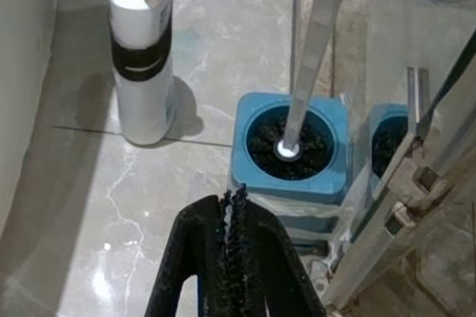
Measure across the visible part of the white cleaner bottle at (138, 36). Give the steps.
Actual size ≈ 5.9 cm
Edge pixels: (111, 37), (170, 36)
Size in pixels = √((170 − 111)² + (37 − 36)²) = 59 px
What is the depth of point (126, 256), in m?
0.747
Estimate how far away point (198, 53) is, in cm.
84.7
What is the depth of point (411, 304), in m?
0.679
